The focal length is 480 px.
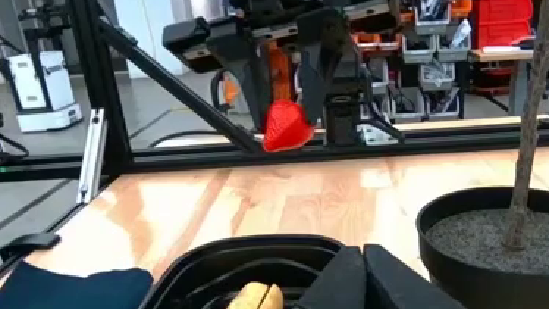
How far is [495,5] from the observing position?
2.267 m

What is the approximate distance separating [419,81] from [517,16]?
2.048 ft

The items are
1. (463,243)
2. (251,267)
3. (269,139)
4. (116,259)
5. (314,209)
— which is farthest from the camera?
(314,209)

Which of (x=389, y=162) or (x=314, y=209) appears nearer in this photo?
(x=314, y=209)

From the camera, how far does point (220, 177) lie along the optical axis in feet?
2.281

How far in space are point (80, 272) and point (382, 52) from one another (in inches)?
78.80

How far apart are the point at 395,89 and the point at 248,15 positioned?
2.037 metres

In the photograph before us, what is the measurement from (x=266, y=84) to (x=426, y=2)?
1989mm

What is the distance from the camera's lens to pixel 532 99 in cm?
25.9

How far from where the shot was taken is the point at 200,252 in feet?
1.339

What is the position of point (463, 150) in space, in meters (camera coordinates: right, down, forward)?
(0.278, -0.005, 0.679)

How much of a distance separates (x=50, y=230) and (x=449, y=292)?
49.5 cm

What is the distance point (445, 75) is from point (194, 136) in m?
1.634

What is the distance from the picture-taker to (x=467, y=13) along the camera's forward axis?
6.925ft

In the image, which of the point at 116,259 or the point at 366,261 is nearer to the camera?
the point at 366,261

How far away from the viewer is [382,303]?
0.080 meters

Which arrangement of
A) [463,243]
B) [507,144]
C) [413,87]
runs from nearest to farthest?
[463,243] < [507,144] < [413,87]

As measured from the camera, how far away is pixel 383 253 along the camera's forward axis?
9.6cm

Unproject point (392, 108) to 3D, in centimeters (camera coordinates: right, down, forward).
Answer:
(58.4, -22.5, 231.2)

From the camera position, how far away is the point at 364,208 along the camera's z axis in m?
0.548

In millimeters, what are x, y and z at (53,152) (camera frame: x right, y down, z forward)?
(-373, -2, 837)

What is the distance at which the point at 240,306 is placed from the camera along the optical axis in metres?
0.344
